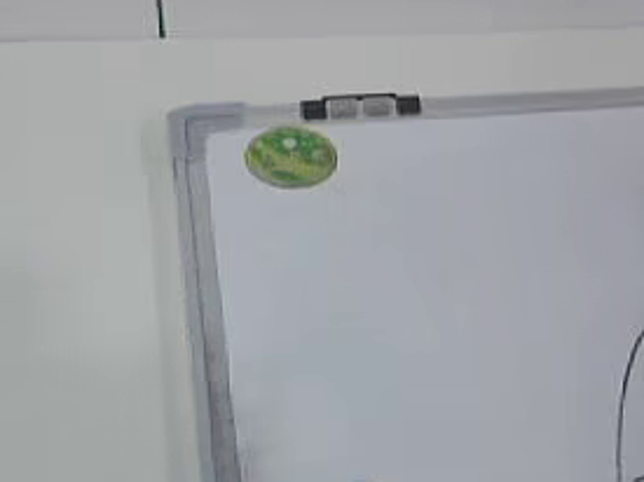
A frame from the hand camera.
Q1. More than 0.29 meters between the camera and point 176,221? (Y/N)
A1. Y

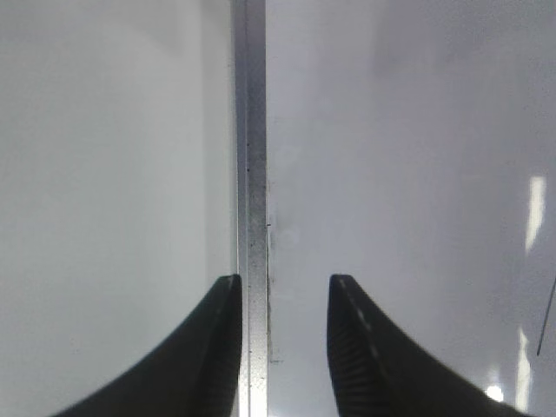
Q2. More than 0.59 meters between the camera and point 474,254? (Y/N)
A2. N

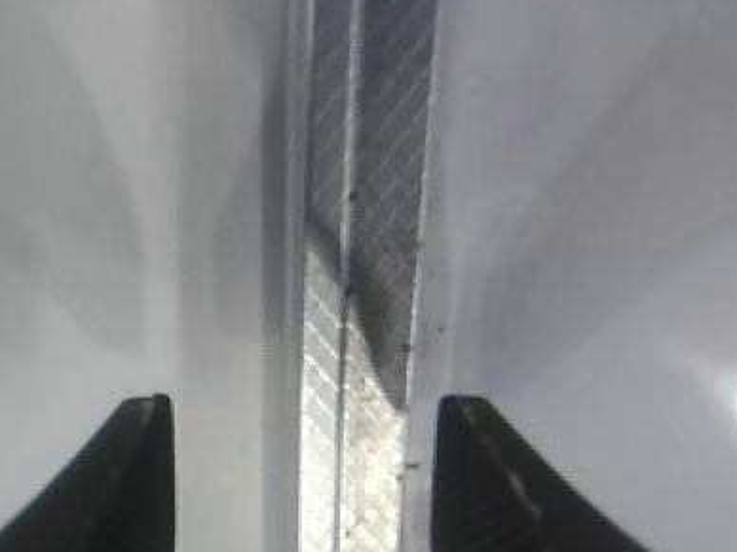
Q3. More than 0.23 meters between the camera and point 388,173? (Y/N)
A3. N

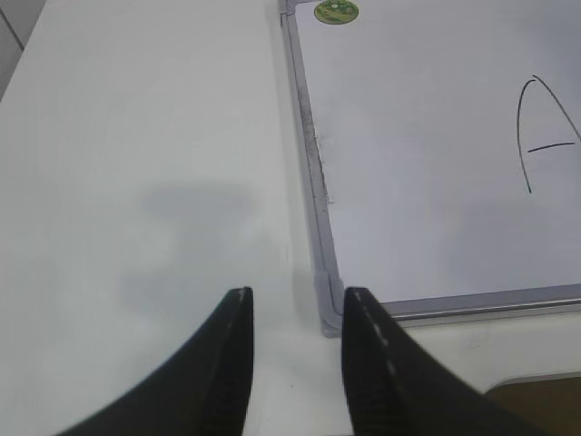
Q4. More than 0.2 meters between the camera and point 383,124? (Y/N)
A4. Y

